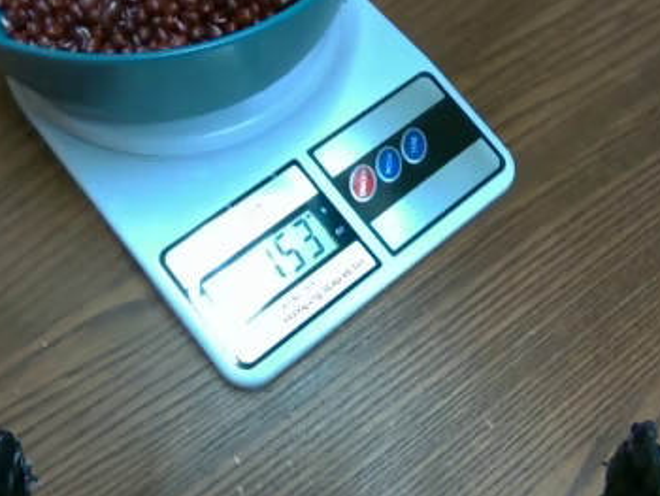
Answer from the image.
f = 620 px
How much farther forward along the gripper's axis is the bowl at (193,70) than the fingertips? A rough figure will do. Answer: about 0.11 metres
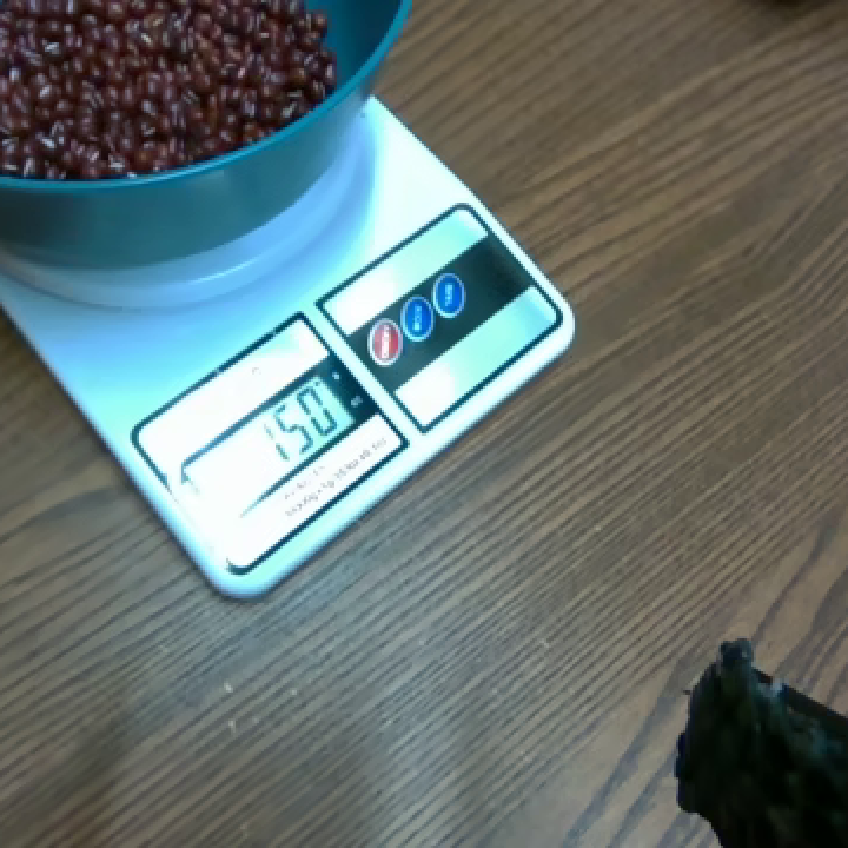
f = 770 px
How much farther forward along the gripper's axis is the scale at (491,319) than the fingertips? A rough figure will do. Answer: about 0.18 metres
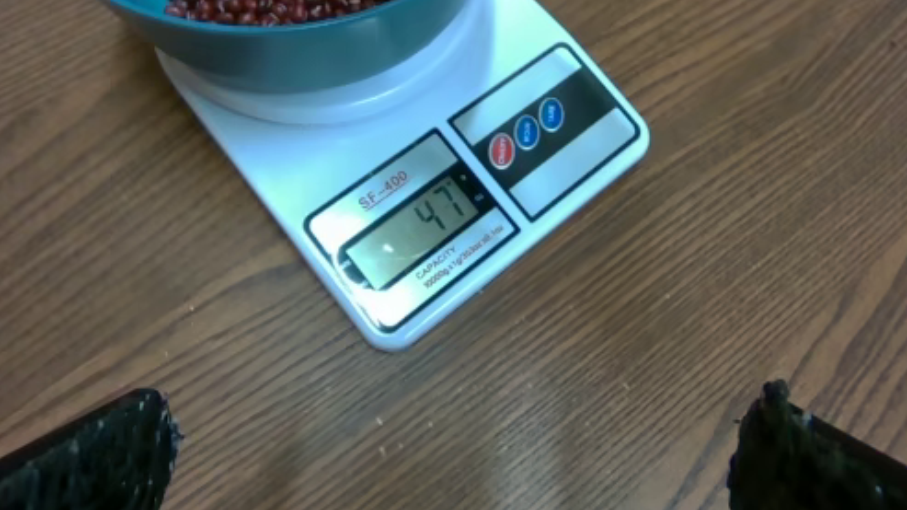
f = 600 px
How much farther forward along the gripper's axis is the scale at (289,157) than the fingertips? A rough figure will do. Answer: about 0.15 metres
